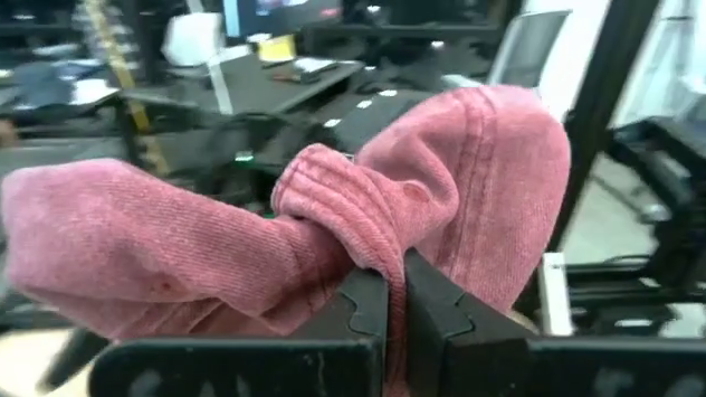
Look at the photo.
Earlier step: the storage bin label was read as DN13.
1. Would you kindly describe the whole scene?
A black gripper is holding a bunched-up piece of pink fabric with stitched seams close to the camera. Behind it is a blurry indoor workspace with desks, a chair and assorted equipment.
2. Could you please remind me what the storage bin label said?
The storage bin label said DN13.
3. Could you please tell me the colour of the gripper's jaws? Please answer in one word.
Black
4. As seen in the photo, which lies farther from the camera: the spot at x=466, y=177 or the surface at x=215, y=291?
spot at x=466, y=177
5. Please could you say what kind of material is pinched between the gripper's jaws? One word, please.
Fabric
